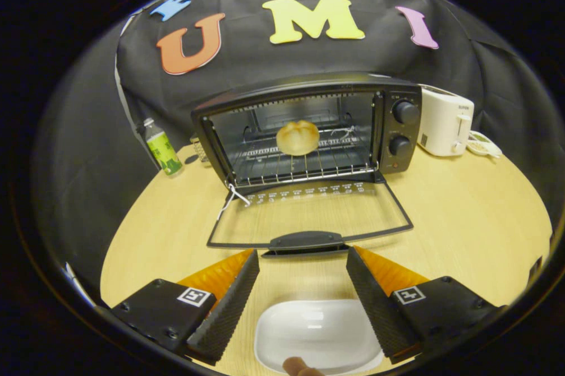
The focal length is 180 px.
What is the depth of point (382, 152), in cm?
25.9
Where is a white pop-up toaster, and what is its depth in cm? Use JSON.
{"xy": [444, 121], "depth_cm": 26.6}
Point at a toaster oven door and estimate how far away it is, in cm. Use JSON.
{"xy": [309, 214], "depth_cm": 27.0}
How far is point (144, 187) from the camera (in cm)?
60.3
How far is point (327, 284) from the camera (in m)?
0.181
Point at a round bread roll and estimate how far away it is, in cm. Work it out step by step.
Position in the image: (297, 137)
Edges: (276, 141), (319, 135)
Size in pixels = √((319 - 276)² + (141 - 135)²) = 43 px
True size ≈ 6.6 cm
Distance = focal length × true size / size in pixels = 180 × 6.6 / 43 = 27.6 cm
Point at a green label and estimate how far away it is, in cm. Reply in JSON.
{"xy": [162, 147], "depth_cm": 36.9}
